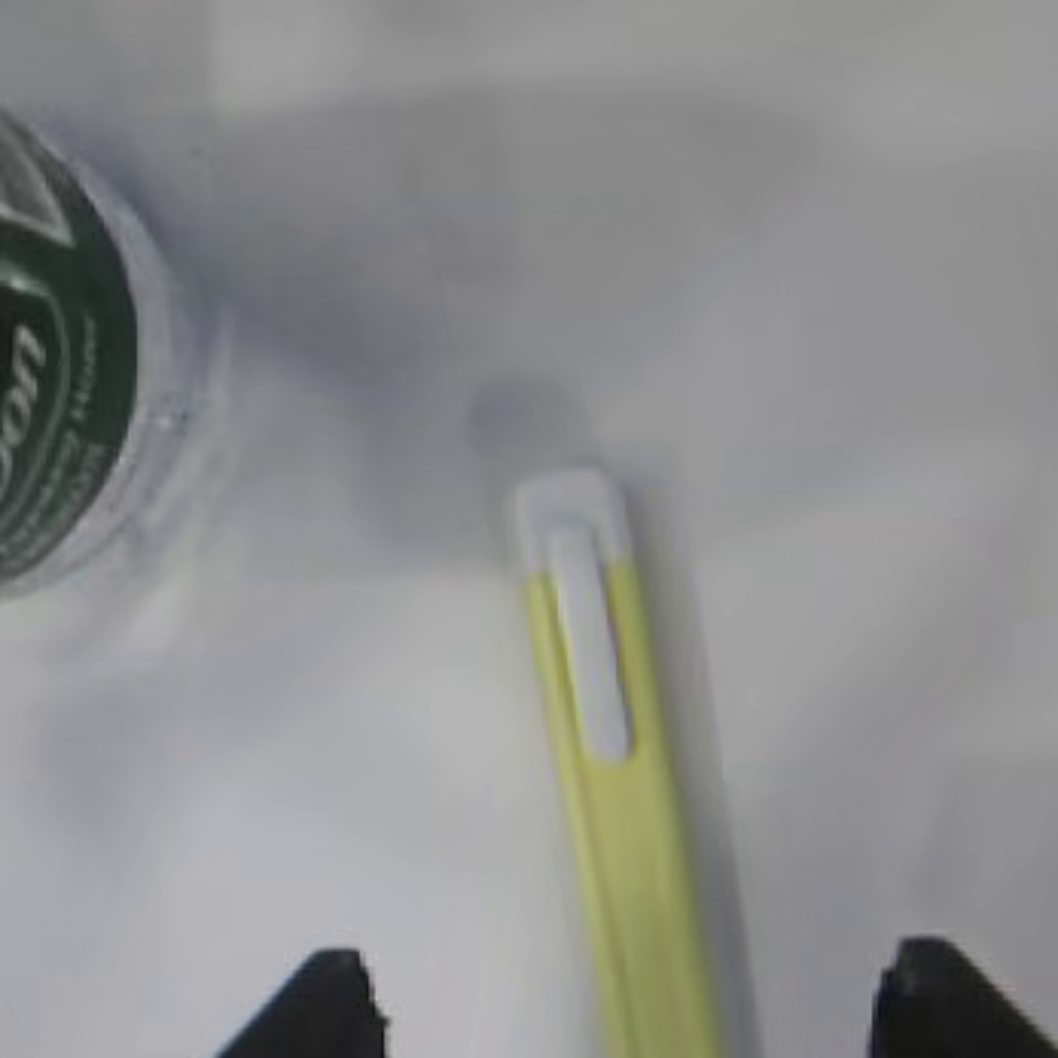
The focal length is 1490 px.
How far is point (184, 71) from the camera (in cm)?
19.4
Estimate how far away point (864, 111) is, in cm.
19.1
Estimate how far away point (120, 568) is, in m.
0.201
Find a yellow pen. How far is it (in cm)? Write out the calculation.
Position in the image: (574, 535)
Edges: (592, 949), (703, 930)
Span in the image = √((703 − 592)² + (949 − 930)²) = 113 px
Physical span ≈ 1.5 cm
Depth = focal length × physical span ÷ span in the image = 1490 × 1.5 ÷ 113 = 19.8 cm
